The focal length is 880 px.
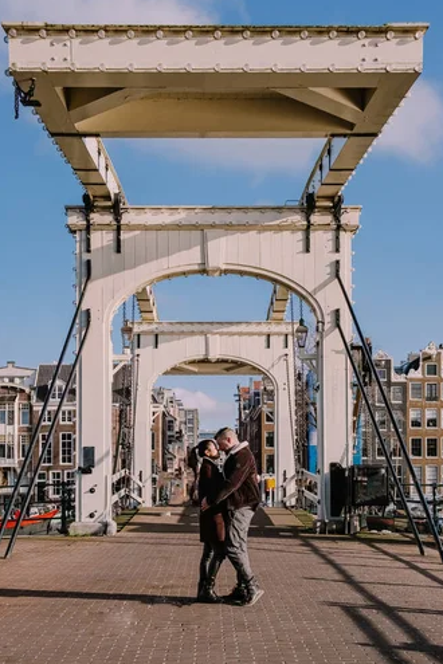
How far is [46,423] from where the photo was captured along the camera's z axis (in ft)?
196

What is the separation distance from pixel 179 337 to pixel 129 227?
32.9 feet

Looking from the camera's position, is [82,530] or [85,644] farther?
[82,530]

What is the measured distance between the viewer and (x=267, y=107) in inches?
465

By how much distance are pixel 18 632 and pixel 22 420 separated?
5695cm

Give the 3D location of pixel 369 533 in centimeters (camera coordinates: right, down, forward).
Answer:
(242, 329, 1439)

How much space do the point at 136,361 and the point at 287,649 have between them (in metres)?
18.5

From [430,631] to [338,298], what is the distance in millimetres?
8196

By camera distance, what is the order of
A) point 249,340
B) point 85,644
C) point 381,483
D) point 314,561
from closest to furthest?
point 85,644 < point 314,561 < point 381,483 < point 249,340

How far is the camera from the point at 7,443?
61.7 m

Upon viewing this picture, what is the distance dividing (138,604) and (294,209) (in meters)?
8.25

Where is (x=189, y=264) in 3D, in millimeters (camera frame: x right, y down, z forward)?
(-519, -1104, 14510)

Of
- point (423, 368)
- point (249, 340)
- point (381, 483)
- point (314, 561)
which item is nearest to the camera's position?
point (314, 561)

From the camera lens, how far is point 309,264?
14.6m

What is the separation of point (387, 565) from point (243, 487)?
11.4 feet

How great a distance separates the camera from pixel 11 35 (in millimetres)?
10087

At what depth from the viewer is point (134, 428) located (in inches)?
935

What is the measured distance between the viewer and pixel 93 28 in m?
10.0

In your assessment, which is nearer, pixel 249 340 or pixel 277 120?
pixel 277 120

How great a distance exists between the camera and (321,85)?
33.9 feet

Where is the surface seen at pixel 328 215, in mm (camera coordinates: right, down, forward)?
(1754, -1919, 14533)

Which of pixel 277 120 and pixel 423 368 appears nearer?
pixel 277 120

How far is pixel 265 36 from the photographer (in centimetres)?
1005
